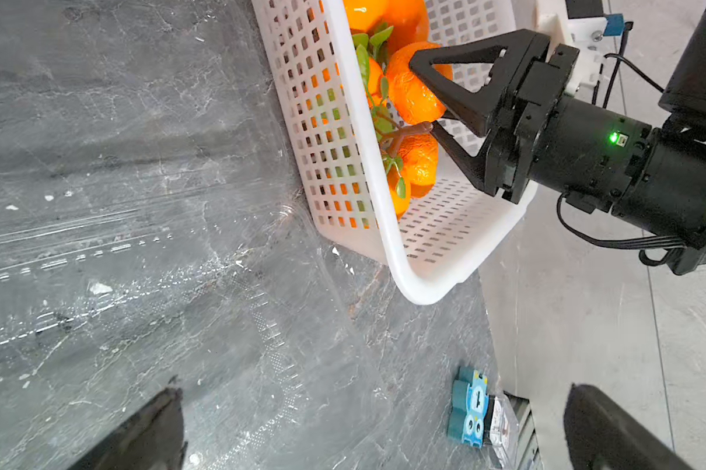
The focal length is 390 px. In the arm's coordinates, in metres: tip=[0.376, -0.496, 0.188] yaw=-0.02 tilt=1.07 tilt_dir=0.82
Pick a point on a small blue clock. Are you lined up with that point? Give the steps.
Small blue clock: pixel (468, 407)
Going straight down, the gripper lands at: (125, 355)
Offset right in the picture ~ 0.336 m
Offset up in the picture ~ -0.082 m
Picture right, in the arm's axes = (cos(yaw), sin(yaw)) = (cos(-0.02), sin(-0.02)) = (1.000, -0.020)
Picture up, in the arm's axes = (-sin(yaw), cos(yaw)) = (0.020, 1.000)
Move = offset right * picture right + offset up * picture up = 0.336 * (1.000, -0.020) + (-0.082) * (0.020, 1.000) = (0.334, -0.089) m
Goal = tip + move = (0.376, -0.496) + (0.334, -0.089) = (0.710, -0.585) m
Distance to move = sqrt(0.334**2 + (-0.089)**2) = 0.346 m
Lined up (within 0.02 m)? 0.346 >= 0.02, so no
